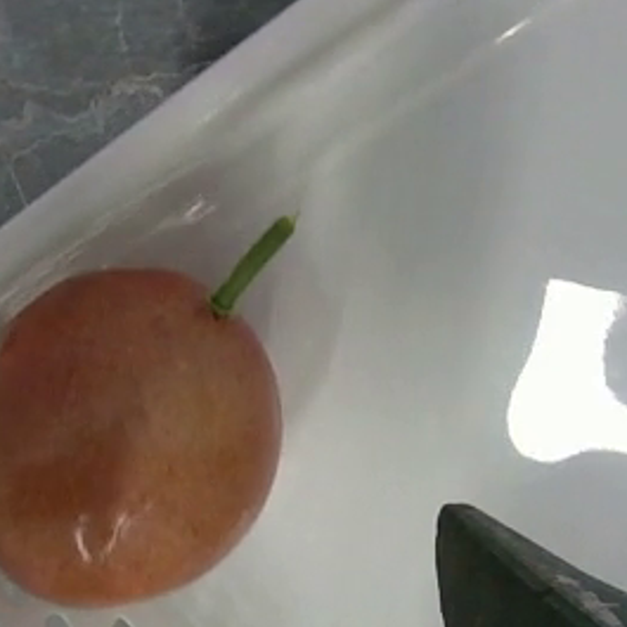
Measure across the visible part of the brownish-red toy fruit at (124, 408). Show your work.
True span ≈ 5.8 cm
Edge pixels: (118, 601), (129, 267)
Span in the image = √((129 − 118)² + (601 − 267)²) = 334 px
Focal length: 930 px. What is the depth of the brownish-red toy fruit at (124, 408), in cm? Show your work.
Depth = focal length × true span ÷ span in the image = 930 × 5.8 ÷ 334 = 16.1 cm
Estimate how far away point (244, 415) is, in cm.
15.6
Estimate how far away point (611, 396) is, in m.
0.182
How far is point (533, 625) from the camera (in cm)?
10.4
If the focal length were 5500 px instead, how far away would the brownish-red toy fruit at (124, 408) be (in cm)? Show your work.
Depth = focal length × true span ÷ span in the image = 5500 × 5.8 ÷ 334 = 95.5 cm
